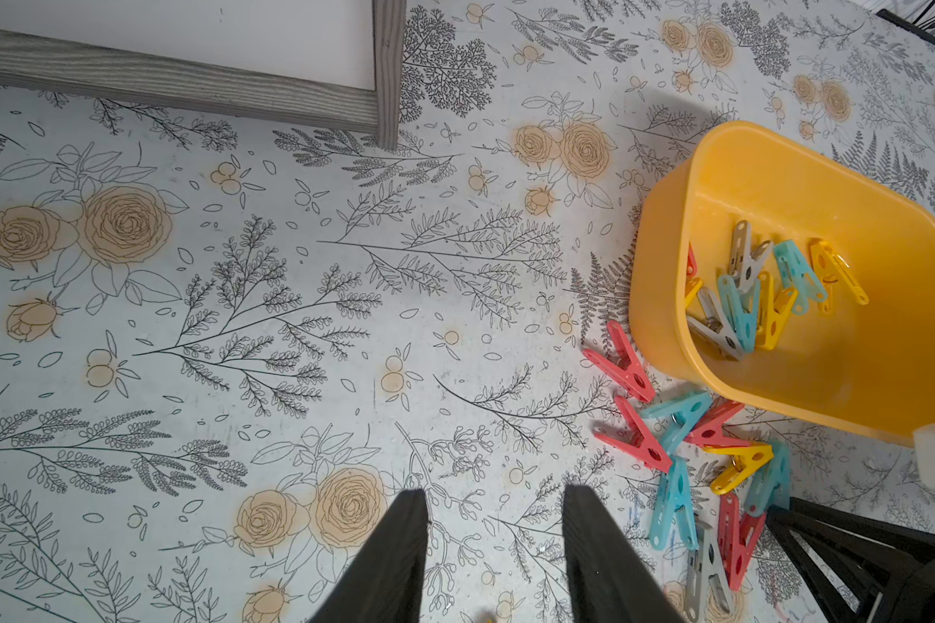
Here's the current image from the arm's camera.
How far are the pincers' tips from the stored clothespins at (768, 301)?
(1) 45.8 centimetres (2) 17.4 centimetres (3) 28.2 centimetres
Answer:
3
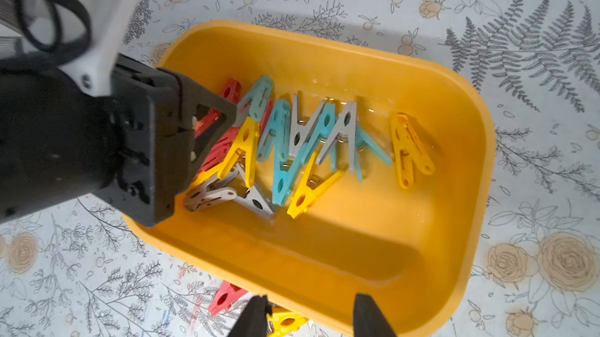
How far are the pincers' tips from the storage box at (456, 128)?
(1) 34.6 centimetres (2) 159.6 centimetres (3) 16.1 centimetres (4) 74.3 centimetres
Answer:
3
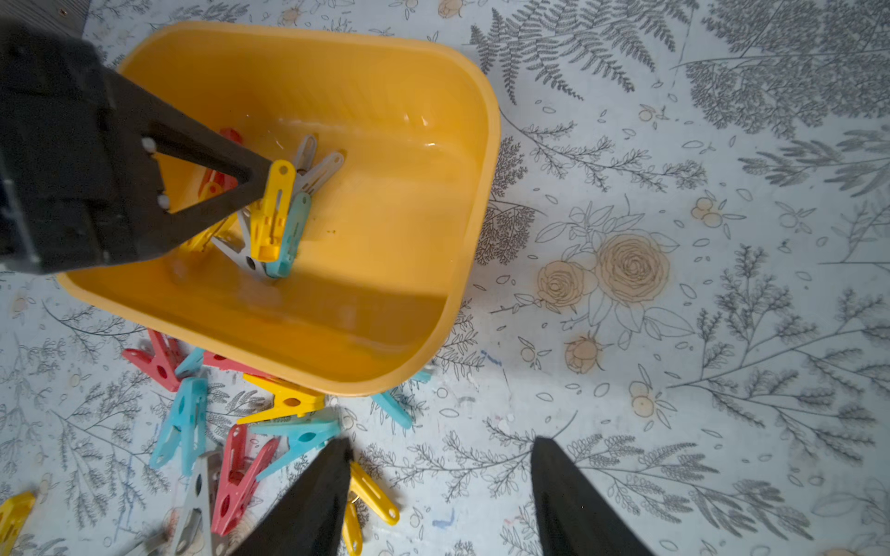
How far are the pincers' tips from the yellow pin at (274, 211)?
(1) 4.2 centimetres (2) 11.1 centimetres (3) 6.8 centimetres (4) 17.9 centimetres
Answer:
4
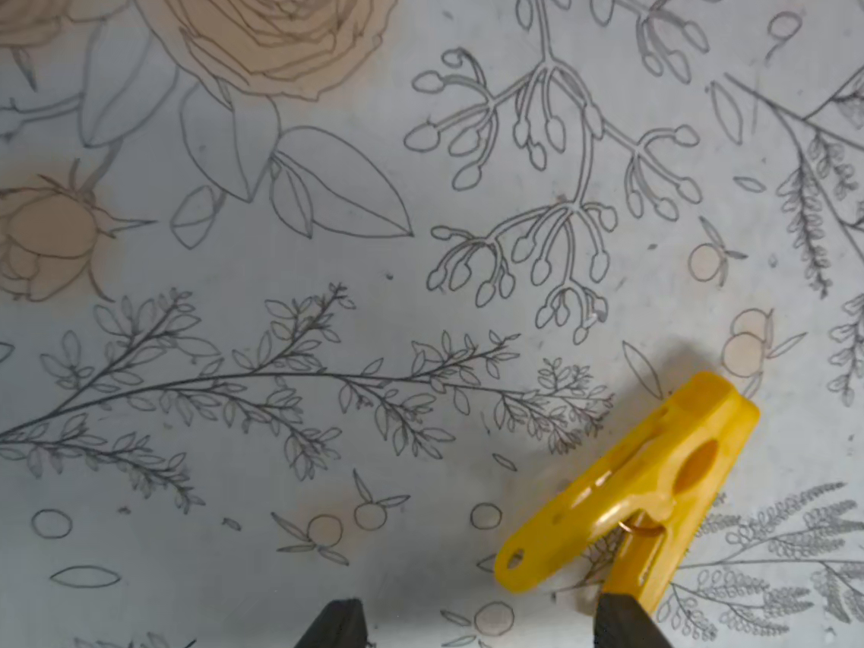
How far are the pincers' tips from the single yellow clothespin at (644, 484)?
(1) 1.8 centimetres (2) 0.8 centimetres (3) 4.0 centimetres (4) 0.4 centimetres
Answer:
3
